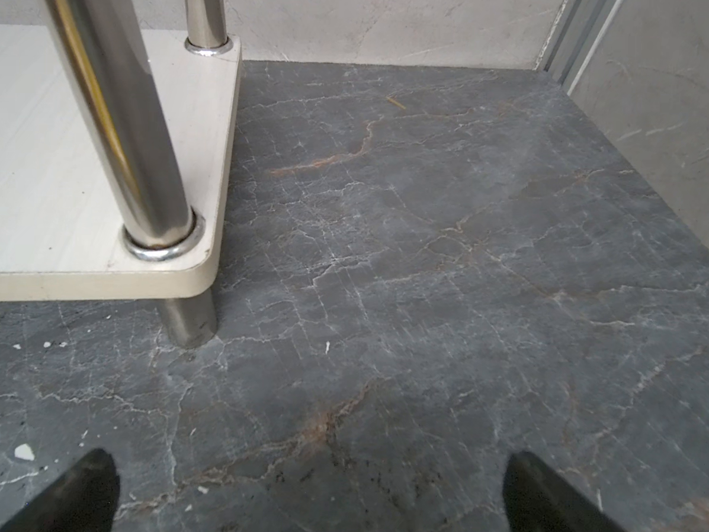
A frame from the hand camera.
What's the z-distance of pixel (270, 74) from the camera? (in cm)
36.4 cm
What distance separates pixel (317, 147) from pixel (268, 103)? (in cm)
7.0 cm
If you stretched a string from pixel (317, 531) straight to pixel (142, 439), how long would it be? (in cm)
8.0 cm
What's the distance to pixel (142, 439) from the camera position? (in cm)
16.6 cm
What distance is pixel (317, 147) from the camera at? (in cm)
30.5 cm
Can you tell how far pixel (268, 103) is from the camera? (in cm)
33.4 cm
From this vantage point, how far off is pixel (317, 531)? (in cm)
15.9 cm
